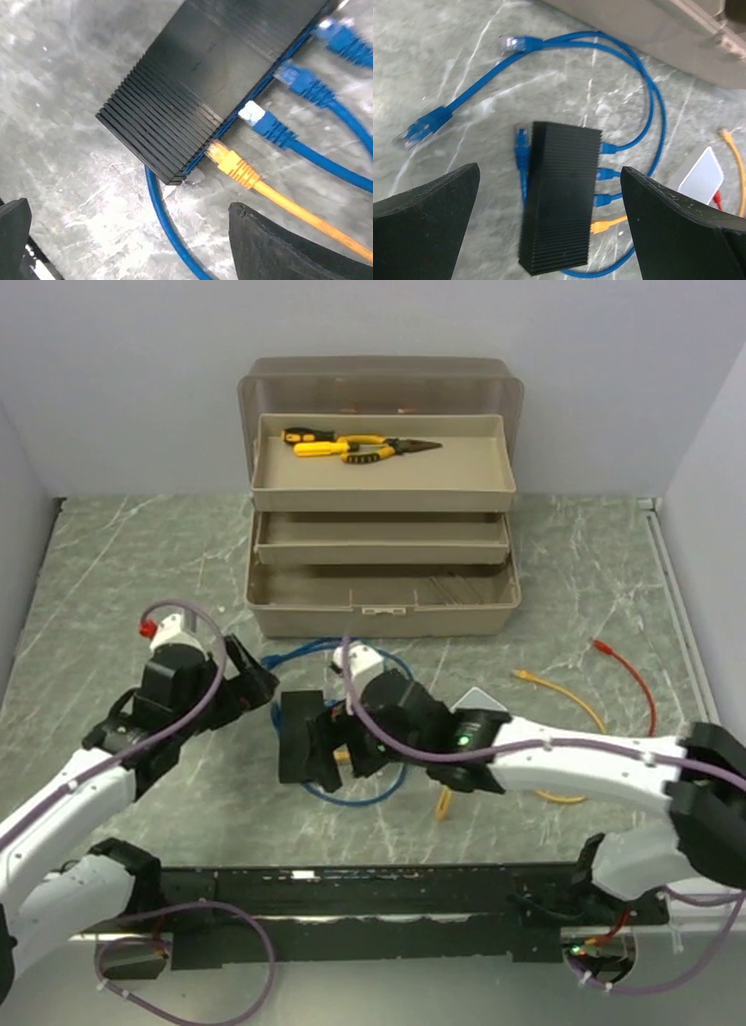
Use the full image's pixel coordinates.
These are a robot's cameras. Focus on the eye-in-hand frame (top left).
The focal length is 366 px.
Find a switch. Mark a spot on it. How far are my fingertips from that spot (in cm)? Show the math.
Where the fingertips would meet: pixel (125, 210), depth ≈ 14.9 cm
Switch: pixel (214, 66), depth ≈ 20.5 cm
Ahead = object depth − fingertip depth = 20.5 − 14.9 = 5.6 cm
Right of the fingertips ≈ 4.8 cm
Down from the fingertips ≈ -7.4 cm
Distance = √(ahead² + right² + down²) = √(5.6² + 4.8² + (-7.4)²) = 10.4 cm
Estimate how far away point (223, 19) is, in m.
0.203
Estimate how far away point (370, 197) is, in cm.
20.4
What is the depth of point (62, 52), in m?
0.280
